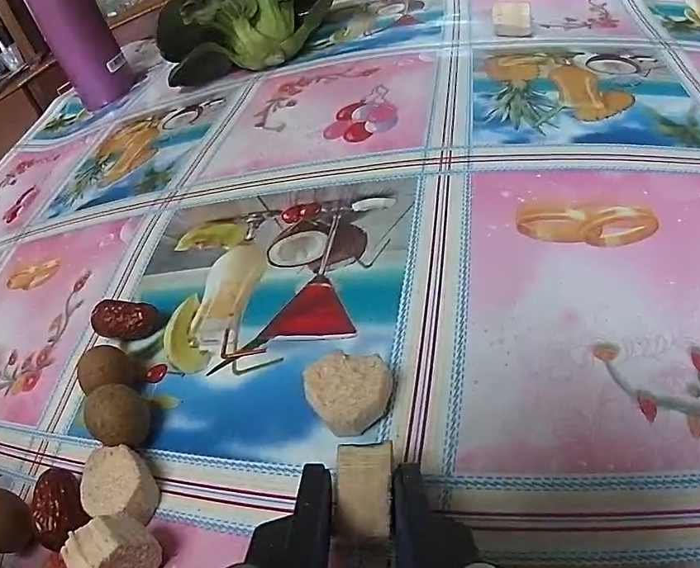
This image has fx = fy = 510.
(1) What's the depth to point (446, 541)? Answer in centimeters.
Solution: Roughly 8.5 cm
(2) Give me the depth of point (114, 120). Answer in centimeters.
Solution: Roughly 40.7 cm
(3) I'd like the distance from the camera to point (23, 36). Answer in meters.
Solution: Roughly 1.194 m
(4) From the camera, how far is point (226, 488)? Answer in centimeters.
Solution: Roughly 13.8 cm
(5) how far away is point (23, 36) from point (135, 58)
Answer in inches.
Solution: Roughly 43.2 in
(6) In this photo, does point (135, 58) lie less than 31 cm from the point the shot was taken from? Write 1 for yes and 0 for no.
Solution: 0
